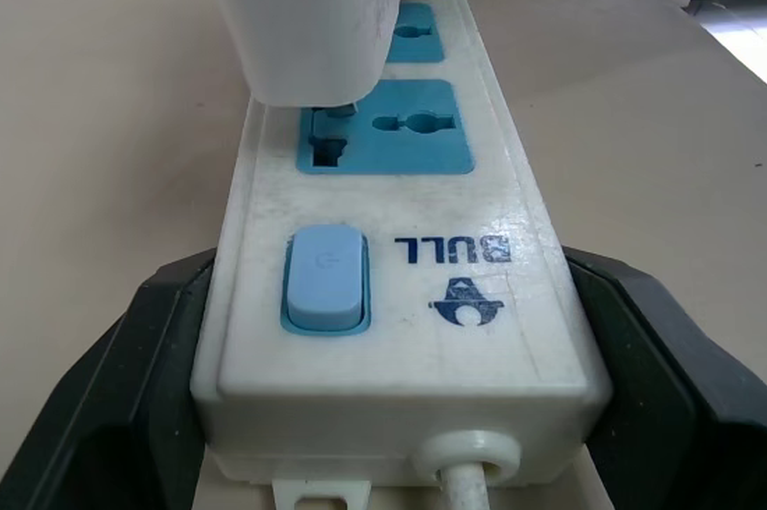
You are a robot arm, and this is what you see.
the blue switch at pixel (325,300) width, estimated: 1.1 centimetres
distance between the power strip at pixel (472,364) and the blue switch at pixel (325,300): 2.2 centimetres
